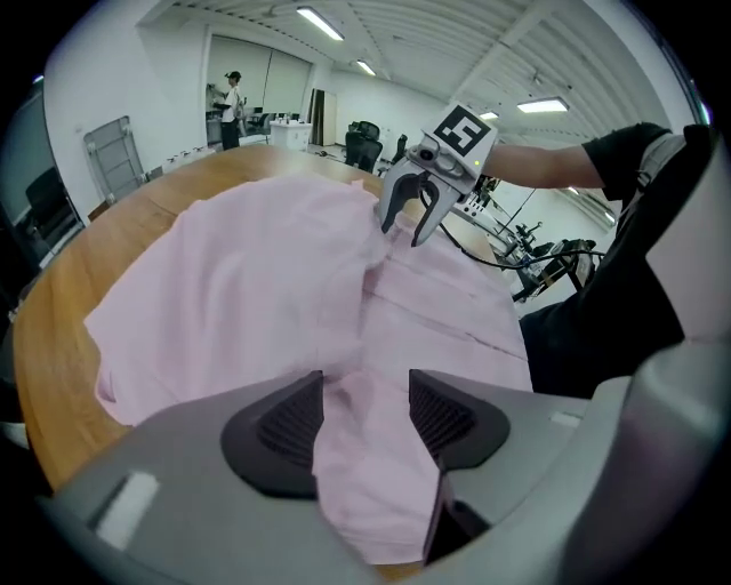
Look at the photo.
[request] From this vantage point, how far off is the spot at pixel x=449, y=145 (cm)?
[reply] About 16.8 cm.
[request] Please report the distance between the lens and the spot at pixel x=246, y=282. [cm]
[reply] Its depth is about 16.8 cm.
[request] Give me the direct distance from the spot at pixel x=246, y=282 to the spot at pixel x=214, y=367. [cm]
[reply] 9.3 cm
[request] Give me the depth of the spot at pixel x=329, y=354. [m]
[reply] Around 0.150 m.
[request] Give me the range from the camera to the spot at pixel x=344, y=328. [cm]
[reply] Close to 17.3 cm.
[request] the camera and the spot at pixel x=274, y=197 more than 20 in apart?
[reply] no
